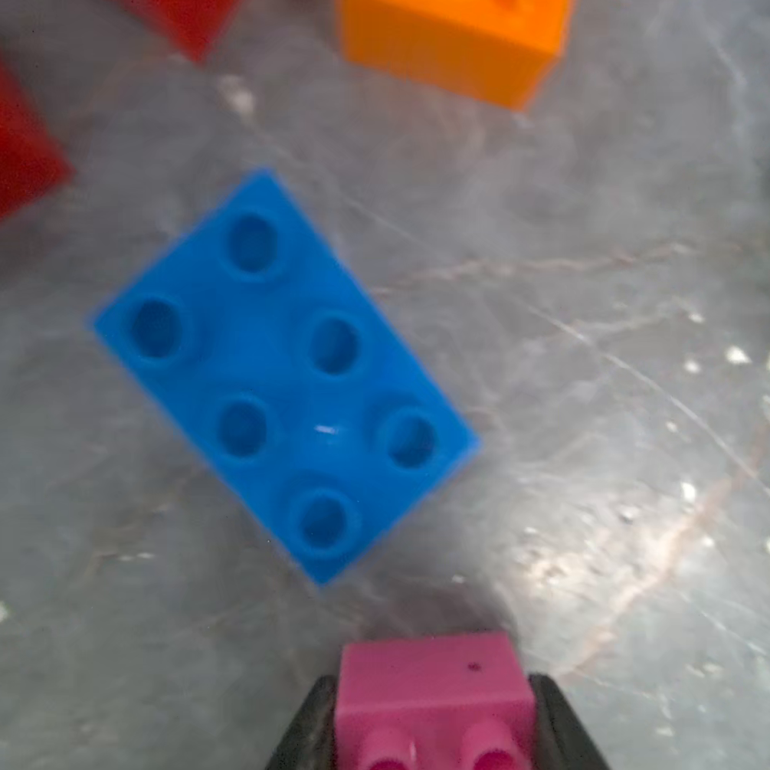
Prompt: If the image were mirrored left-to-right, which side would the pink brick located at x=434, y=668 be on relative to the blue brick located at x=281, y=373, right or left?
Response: left

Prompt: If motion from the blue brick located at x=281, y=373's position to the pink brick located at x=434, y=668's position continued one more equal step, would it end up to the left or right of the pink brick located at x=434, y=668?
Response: right

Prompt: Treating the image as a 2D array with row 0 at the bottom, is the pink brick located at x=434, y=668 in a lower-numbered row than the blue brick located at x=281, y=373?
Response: yes

